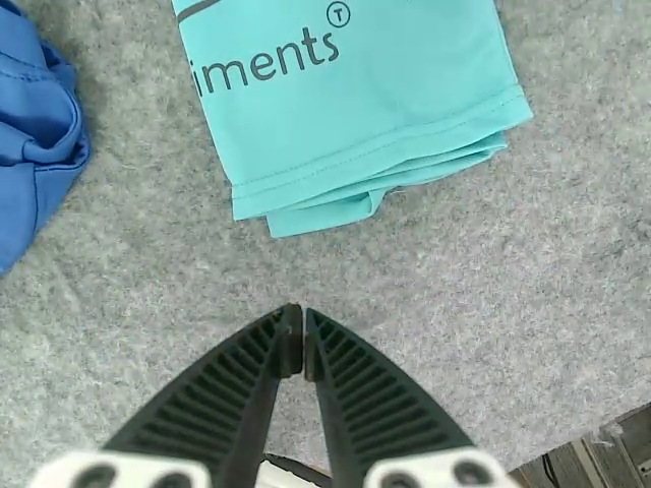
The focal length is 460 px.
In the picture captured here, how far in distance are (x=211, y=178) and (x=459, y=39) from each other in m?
0.143

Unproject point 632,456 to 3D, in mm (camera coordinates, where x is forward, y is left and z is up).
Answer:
(1216, -791, -566)

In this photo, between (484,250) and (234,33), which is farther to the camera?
(484,250)

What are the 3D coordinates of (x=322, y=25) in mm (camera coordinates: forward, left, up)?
(220, 6, 105)

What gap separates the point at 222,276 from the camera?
0.847 ft

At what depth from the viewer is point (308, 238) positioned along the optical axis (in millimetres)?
256

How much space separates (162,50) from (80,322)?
15.6cm

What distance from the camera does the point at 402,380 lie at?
102mm

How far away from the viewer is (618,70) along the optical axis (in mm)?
246

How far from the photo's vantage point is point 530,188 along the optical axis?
0.256 m

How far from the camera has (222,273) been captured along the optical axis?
0.258m

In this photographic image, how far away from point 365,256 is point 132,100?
0.148m

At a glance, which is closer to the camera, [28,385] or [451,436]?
[451,436]

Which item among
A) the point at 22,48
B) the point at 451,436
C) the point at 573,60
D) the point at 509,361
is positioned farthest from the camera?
the point at 509,361

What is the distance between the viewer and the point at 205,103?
0.725 ft

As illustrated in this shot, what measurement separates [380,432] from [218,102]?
181mm

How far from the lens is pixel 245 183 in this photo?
0.225m

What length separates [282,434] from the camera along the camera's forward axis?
0.279 m

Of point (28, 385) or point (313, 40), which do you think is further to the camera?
point (28, 385)

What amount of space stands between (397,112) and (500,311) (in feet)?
0.436

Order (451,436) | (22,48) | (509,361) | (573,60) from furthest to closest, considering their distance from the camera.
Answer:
1. (509,361)
2. (573,60)
3. (22,48)
4. (451,436)

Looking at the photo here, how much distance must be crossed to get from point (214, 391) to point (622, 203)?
0.255 m

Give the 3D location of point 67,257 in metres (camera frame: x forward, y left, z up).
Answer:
(0.252, 0.147, -0.007)
